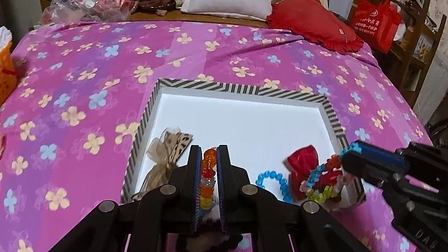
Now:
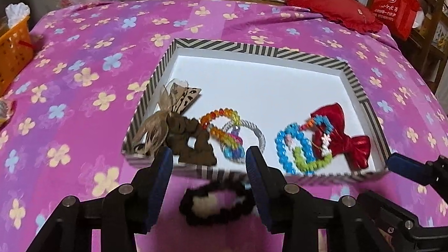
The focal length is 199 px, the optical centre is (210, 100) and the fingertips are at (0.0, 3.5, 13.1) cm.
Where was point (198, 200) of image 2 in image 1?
[191, 240]
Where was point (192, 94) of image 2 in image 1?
[185, 141]
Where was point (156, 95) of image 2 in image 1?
[144, 142]
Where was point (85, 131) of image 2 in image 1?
[79, 175]
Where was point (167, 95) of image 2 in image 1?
[161, 144]
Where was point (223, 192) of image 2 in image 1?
[212, 232]
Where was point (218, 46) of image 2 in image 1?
[201, 86]
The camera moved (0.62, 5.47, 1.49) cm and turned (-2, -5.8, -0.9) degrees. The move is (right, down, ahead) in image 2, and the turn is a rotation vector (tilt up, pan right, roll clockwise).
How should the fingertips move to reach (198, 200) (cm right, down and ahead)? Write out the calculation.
In image 1: (191, 240)
Lens distortion: too large to triangulate
Estimated depth ≈ 18.1 cm
Right of the camera ≈ -1.1 cm
Down from the camera ≈ 10.0 cm
From the fingertips = (right, down, depth) - fingertips = (-1.1, 10.0, 18.1) - (0.0, 3.5, 13.1) = (-1.1, 6.5, 5.0) cm
Would closing now pinch that exact spot? no
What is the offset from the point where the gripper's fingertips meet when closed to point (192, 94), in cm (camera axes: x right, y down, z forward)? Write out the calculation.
In image 1: (185, 141)
Lens distortion: small
With the camera's turn undone = (185, 141) rotated by (2, 5.8, 0.9) degrees = (205, 133)
Parallax in y = 133 - 94 = 39 px
Pixels from centre = 133 - 100 = 33 px
Depth = (focal length * move down - pixels from centre * move ahead) / parallax = (199 * 5.47 - 33 * 1.49) / 39 = (1088.53 - 49.17) / 39 = 1039.36 / 39 = 26.7 cm
Right of the camera = (x - centre x) * depth / focal length = (192 - 210) * 26.7 / 199 = -2.4 cm
Down from the camera = (y - centre y) * depth / focal length = (94 - 100) * 26.7 / 199 = -0.8 cm
From the fingertips = (right, down, depth) - fingertips = (-2.4, -0.8, 26.7) - (0.0, 3.5, 13.1) = (-2.4, -4.3, 13.6) cm
Would closing now pinch that exact spot? no
